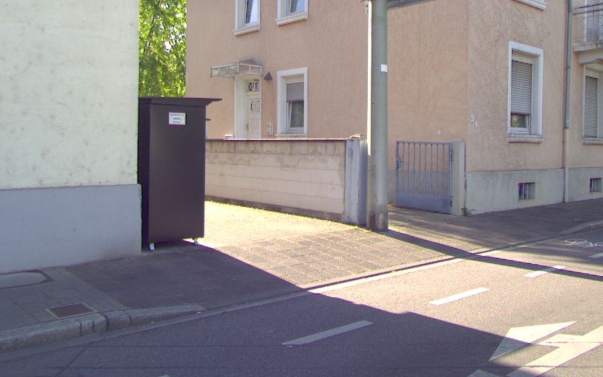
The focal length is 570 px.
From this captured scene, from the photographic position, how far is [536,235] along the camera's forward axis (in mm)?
10317

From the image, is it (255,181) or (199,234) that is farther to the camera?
(255,181)

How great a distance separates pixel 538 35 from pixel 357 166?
712 cm

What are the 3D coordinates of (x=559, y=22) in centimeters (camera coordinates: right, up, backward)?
(669, 415, -1475)

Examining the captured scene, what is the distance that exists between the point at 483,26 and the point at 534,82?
2.81m

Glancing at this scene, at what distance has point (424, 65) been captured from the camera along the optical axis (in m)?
12.9

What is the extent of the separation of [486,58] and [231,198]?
252 inches

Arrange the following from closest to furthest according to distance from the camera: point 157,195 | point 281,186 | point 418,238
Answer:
1. point 157,195
2. point 418,238
3. point 281,186

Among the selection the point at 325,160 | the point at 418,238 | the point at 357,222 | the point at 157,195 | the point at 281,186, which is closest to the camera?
the point at 157,195

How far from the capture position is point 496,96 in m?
12.9

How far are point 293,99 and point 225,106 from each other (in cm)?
311

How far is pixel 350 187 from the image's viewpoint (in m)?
10.1

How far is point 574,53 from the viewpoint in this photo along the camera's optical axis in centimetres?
1545

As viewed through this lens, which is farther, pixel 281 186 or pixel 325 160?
pixel 281 186

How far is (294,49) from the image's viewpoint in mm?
16136

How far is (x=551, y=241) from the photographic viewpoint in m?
9.61

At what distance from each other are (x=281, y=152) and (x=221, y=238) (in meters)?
3.53

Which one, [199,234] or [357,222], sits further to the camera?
[357,222]

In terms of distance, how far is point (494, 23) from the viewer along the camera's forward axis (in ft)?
41.7

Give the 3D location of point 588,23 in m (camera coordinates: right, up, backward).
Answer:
(7.98, 4.42, -15.85)

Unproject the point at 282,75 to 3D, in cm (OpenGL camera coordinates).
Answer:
(-56, 322, -1668)

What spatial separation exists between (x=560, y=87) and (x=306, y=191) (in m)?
8.19

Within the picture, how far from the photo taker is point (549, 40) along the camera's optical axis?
1441 centimetres
